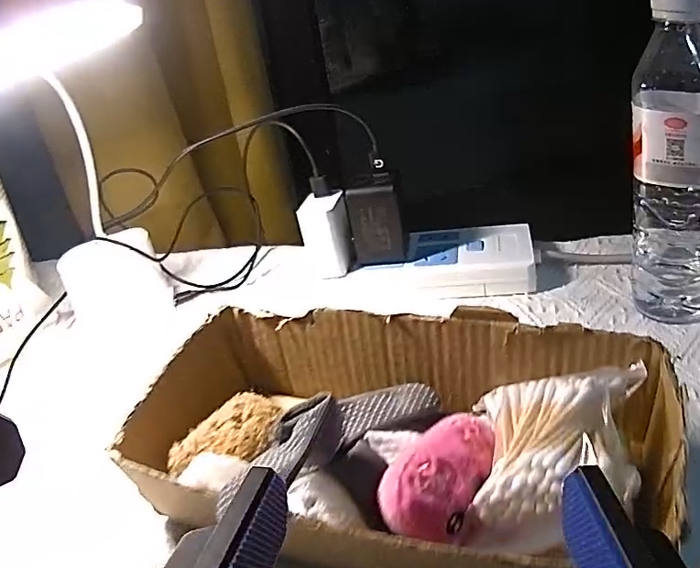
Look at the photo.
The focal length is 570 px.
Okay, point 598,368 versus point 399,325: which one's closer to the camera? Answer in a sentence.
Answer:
Point 598,368 is nearer.
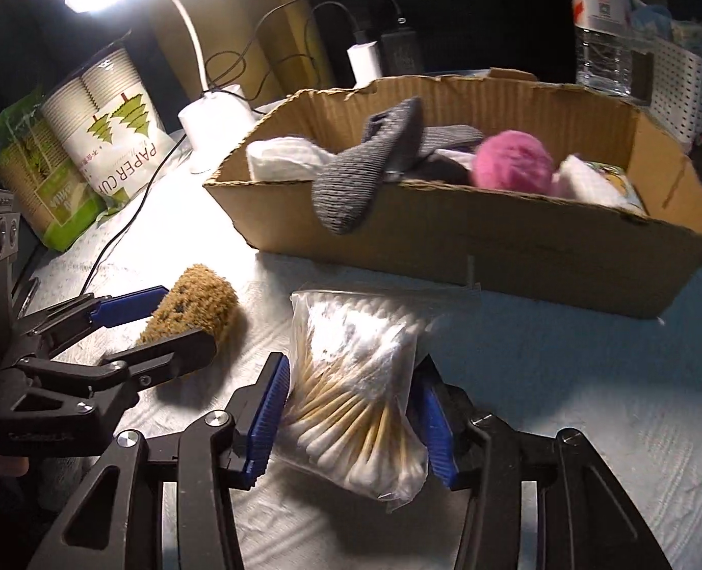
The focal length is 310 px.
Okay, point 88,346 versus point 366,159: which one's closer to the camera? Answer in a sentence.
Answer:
Point 366,159 is nearer.
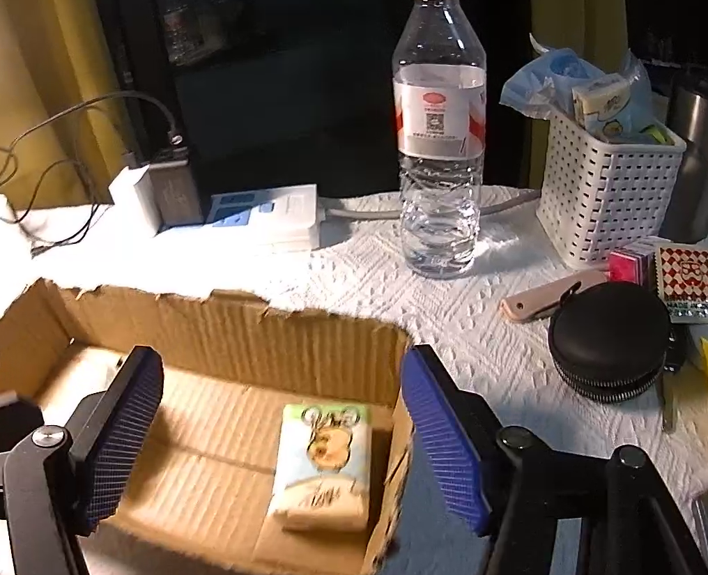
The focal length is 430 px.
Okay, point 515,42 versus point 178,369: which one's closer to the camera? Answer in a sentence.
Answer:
Point 178,369 is nearer.
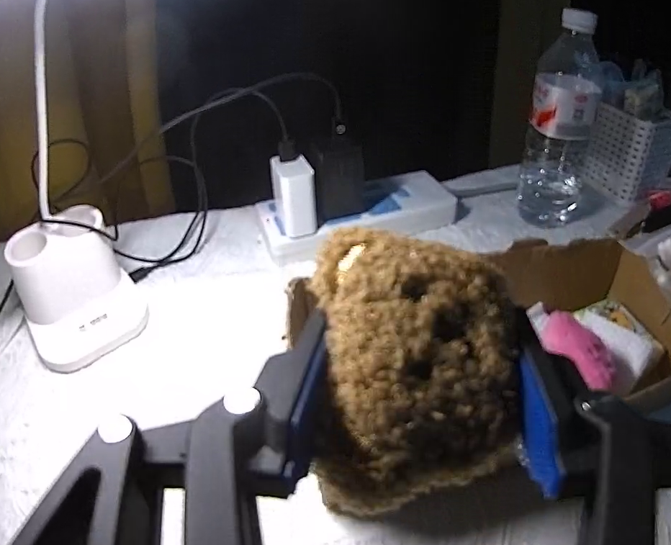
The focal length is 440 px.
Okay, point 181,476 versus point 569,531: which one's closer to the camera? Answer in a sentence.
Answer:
Point 181,476 is nearer.
